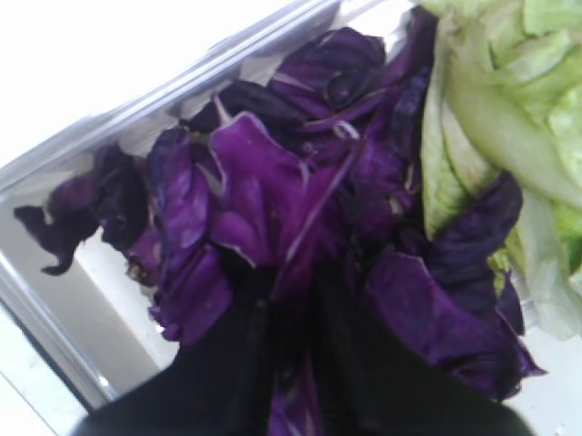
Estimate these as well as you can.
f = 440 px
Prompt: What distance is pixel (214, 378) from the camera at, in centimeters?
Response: Approx. 6.8 centimeters.

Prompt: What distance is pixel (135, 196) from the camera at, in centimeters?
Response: Approx. 11.6 centimeters.

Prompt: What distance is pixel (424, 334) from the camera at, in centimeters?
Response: Approx. 12.3 centimeters.

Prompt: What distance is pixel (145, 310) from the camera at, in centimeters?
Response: Approx. 15.5 centimeters.

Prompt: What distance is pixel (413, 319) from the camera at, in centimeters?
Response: Approx. 12.2 centimeters.

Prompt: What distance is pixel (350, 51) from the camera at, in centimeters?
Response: Approx. 11.7 centimeters.

